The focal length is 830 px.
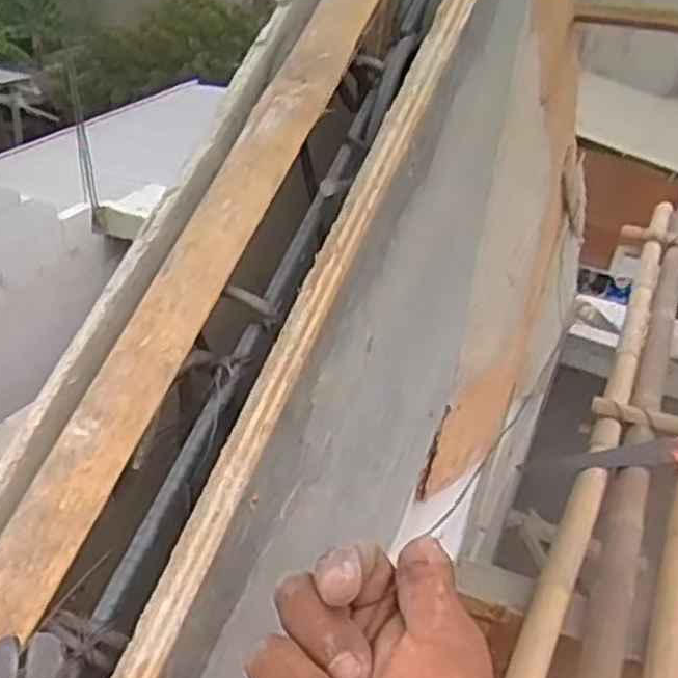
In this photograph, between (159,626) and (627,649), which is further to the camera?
(627,649)

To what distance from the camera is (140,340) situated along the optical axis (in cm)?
38.1

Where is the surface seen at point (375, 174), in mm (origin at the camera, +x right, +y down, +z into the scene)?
(17, -80, 423)

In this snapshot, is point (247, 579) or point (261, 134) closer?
point (247, 579)

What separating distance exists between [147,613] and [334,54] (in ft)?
1.014

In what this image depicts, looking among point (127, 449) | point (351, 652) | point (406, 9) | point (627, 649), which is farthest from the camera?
point (627, 649)

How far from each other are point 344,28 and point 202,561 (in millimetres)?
304

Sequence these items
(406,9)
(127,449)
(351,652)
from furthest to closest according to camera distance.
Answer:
1. (406,9)
2. (127,449)
3. (351,652)

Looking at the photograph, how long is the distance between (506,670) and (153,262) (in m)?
1.582

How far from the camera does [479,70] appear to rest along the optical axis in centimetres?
53.8

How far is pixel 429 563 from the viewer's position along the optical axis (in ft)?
1.041

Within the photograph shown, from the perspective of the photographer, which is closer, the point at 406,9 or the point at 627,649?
the point at 406,9

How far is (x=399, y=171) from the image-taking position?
433 millimetres

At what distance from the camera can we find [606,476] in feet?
6.696

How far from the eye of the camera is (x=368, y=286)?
434mm

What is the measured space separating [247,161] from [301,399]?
0.427 ft

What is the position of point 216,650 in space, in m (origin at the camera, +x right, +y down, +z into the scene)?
(-0.056, 0.143, 0.363)

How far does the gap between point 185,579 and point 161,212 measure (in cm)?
19.6

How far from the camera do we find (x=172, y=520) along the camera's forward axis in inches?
14.11

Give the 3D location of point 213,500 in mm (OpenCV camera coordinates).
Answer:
(-53, 68, 340)

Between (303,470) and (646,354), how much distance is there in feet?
7.778

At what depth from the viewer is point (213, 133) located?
456mm

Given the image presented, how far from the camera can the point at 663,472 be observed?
2148 millimetres
